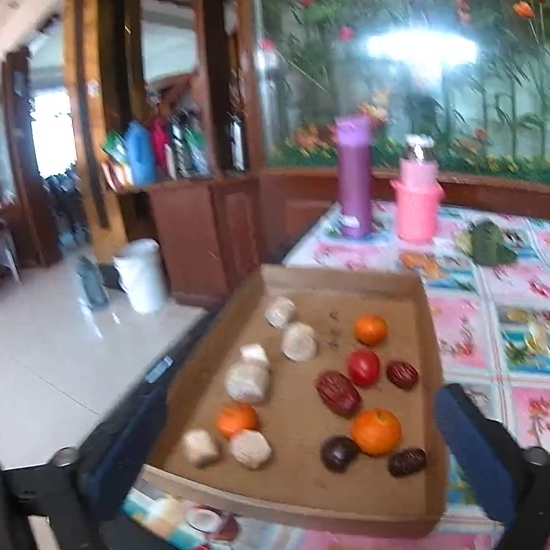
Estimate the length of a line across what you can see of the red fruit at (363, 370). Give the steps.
Real size: about 3.3 cm
Endpoints: (363, 348), (363, 386)
Size in pixels = 386 - 348 = 38 px
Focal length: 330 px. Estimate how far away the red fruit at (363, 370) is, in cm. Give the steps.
Distance from the camera = focal length * real size / size in pixels = 330 * 3.3 / 38 = 28.7 cm
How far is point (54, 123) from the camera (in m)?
3.10
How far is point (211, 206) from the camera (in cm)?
150.7
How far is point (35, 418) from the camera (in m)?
1.10
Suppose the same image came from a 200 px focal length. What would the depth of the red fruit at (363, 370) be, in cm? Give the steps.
Distance from the camera = focal length * real size / size in pixels = 200 * 3.3 / 38 = 17.4 cm
